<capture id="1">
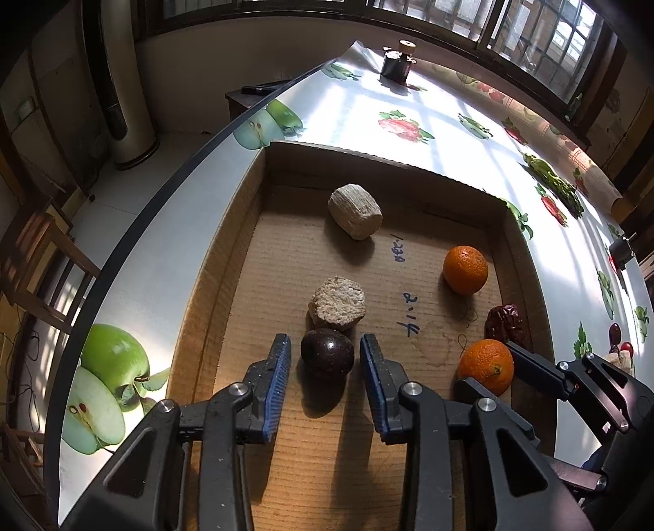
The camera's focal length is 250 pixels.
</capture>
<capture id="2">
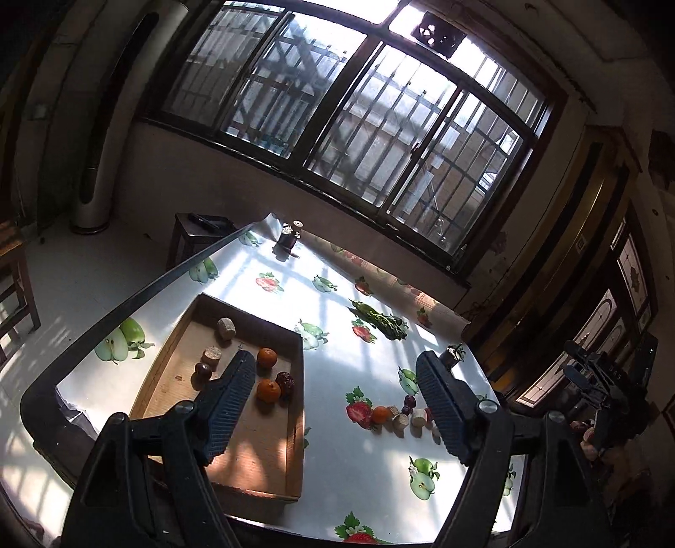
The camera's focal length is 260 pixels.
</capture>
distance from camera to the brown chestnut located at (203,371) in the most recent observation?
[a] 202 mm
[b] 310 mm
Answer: b
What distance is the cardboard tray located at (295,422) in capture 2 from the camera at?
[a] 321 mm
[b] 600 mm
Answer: a
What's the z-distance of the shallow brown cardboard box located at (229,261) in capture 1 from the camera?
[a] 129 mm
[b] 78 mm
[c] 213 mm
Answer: a
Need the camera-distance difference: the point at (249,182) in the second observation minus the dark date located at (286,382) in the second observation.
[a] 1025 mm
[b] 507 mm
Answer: a
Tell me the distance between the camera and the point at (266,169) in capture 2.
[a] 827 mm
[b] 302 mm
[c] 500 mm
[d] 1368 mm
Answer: d
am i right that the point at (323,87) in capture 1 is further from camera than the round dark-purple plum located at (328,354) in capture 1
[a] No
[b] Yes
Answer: b
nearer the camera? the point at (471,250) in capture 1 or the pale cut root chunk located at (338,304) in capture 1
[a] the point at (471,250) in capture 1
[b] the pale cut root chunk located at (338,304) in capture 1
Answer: b
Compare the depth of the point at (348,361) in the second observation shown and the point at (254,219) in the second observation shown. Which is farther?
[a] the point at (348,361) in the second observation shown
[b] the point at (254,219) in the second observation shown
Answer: b
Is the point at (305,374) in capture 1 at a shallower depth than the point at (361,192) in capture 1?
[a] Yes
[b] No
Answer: a
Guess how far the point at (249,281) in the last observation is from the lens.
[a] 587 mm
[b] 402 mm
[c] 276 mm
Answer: a
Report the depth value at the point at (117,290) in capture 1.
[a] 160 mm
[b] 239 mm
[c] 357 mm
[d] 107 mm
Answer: d
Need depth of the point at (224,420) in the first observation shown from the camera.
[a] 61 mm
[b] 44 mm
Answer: a
